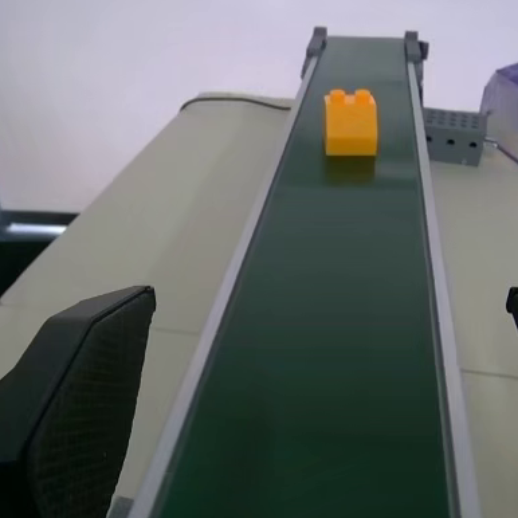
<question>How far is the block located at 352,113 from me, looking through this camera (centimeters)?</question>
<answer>30.1</answer>
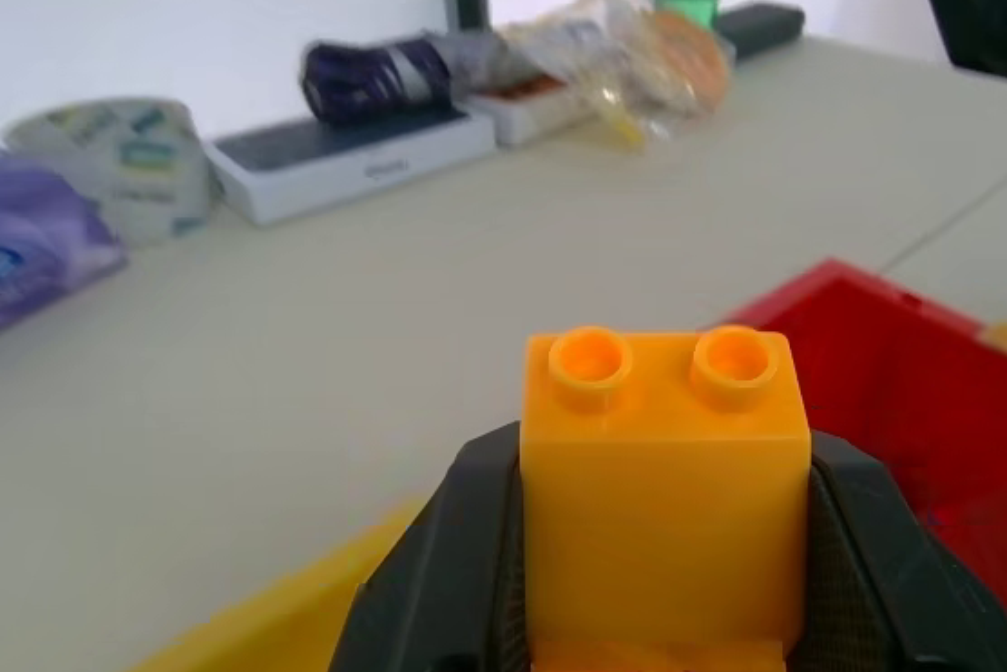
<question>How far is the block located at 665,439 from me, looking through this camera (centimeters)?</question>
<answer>7.7</answer>
